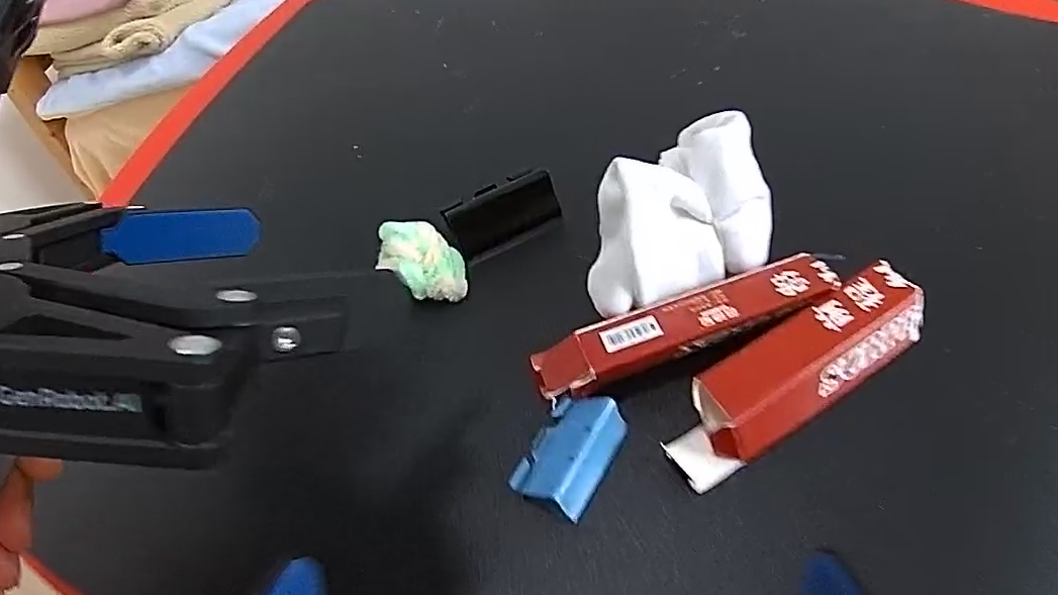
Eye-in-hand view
If a pointer moved straight across the picture from right to left, would it pass the white crumpled tissue at pixel x=682, y=207 before the black clip at pixel x=507, y=210? Return JSON. Answer: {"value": "yes"}
If you rotated this photo by 180 degrees, would the blue scrap at pixel x=570, y=457 be the lower of the two, compared with the white crumpled tissue at pixel x=682, y=207? Return JSON. Answer: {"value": "no"}
Suppose a light puff of air blows the black clip at pixel x=507, y=210 slightly toward the camera's left. Do the black clip at pixel x=507, y=210 and the white crumpled tissue at pixel x=682, y=207 end up further apart or closer together? Return JSON. Answer: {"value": "further apart"}
